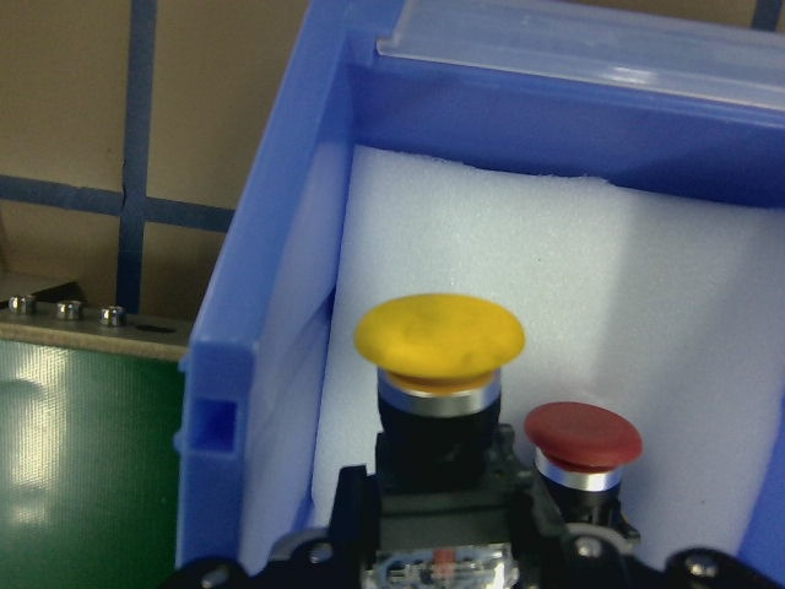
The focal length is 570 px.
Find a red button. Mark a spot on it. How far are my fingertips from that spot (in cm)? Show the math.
Where the fingertips would meet: pixel (438, 504), depth ~ 16.0 cm
Red button: pixel (584, 438), depth ~ 19.3 cm
Forward = object depth - fingertip depth = 19.3 - 16.0 = 3.3 cm
Right of the fingertips ~ 5.2 cm
Down from the fingertips ~ -1.0 cm
Straight-line distance = sqrt(forward**2 + right**2 + down**2) = sqrt(3.3**2 + 5.2**2 + (-1.0)**2) = 6.2 cm
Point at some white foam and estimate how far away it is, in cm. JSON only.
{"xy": [644, 297], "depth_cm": 21.6}
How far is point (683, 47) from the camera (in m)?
0.173
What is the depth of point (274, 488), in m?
0.144
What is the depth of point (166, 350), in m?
0.172
